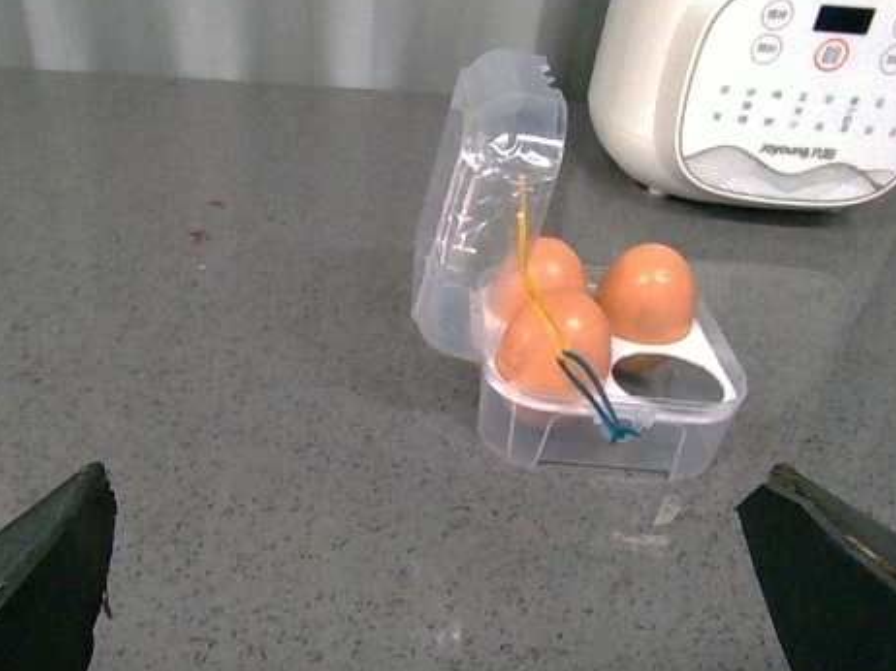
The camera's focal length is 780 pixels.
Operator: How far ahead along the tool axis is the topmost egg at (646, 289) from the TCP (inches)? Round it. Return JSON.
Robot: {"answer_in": 8}
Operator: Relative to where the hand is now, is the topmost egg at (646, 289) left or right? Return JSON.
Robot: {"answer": "right"}
